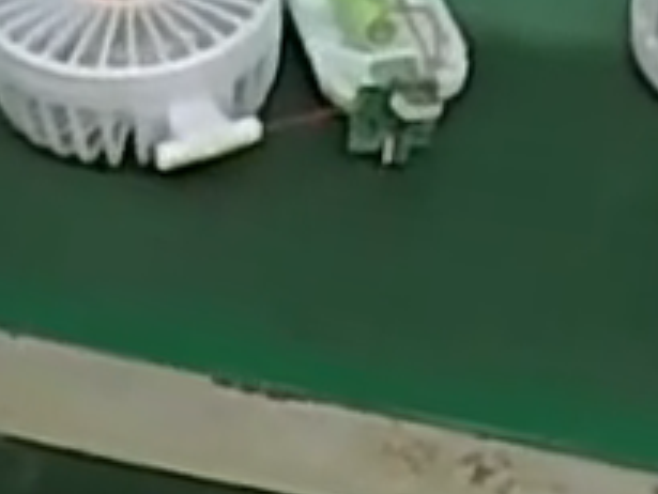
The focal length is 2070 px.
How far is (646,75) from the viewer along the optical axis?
2.011 feet

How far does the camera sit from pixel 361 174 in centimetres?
60.4

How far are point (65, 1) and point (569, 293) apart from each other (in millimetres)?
171

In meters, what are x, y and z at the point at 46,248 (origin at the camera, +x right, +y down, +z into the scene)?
(-0.083, 0.000, 0.606)

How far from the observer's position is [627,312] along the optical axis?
2.026ft

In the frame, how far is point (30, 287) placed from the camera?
606 mm

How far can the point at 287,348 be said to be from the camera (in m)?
0.608

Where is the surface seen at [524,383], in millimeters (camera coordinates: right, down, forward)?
(58, 40, 616)

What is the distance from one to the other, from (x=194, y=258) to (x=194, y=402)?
0.090 metres

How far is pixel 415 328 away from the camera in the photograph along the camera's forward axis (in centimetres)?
61.1

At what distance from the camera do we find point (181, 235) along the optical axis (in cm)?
60.0

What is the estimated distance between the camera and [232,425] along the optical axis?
512 mm

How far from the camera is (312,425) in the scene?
514 millimetres

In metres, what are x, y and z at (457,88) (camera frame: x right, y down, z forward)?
(0.038, -0.047, 0.610)

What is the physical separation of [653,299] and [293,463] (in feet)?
0.528

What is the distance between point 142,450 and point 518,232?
0.512ft

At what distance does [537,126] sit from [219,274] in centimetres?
10.3

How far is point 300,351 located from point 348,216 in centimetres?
4.2
